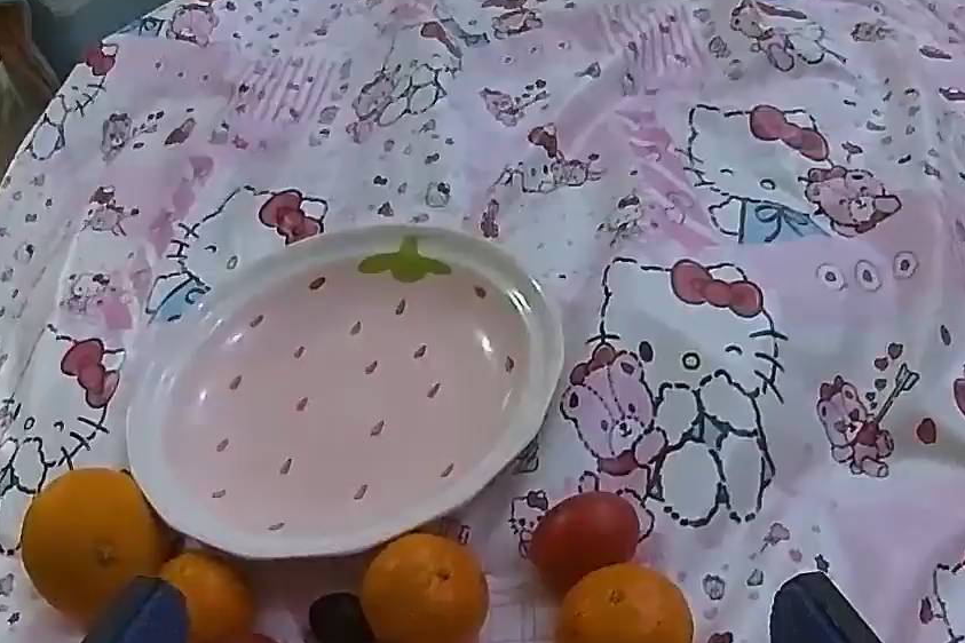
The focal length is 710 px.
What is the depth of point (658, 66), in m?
0.464
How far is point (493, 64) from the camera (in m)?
0.520
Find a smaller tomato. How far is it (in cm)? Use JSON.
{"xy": [595, 530], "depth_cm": 23.0}
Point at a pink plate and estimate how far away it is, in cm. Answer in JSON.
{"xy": [347, 390], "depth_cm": 32.4}
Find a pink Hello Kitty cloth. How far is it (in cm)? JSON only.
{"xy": [939, 298], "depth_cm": 27.4}
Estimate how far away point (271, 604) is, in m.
0.251
